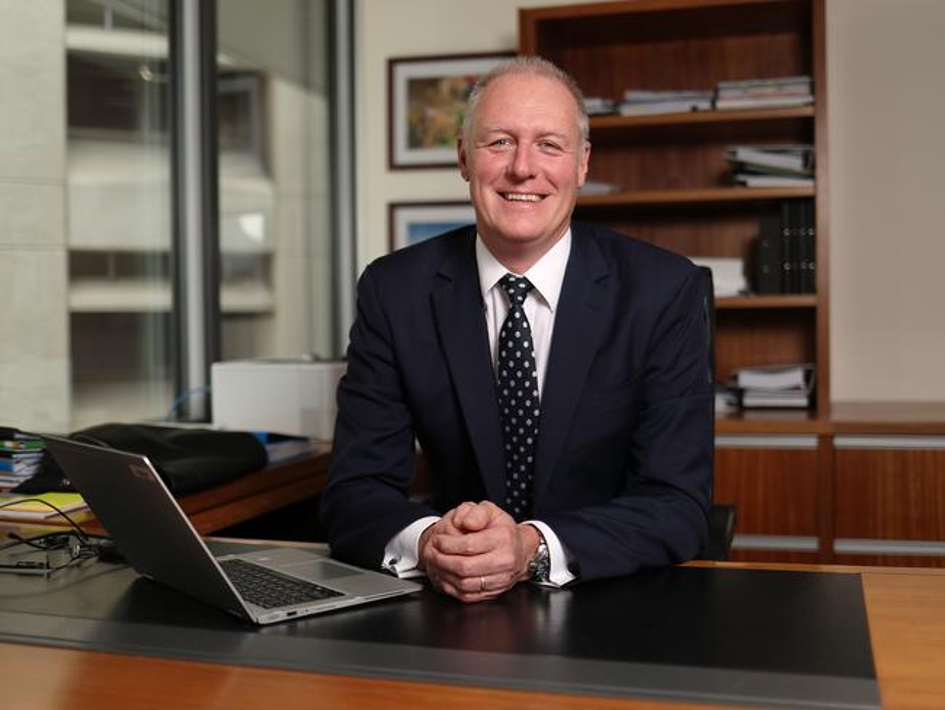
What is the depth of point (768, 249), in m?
3.598
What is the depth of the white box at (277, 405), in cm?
306.4
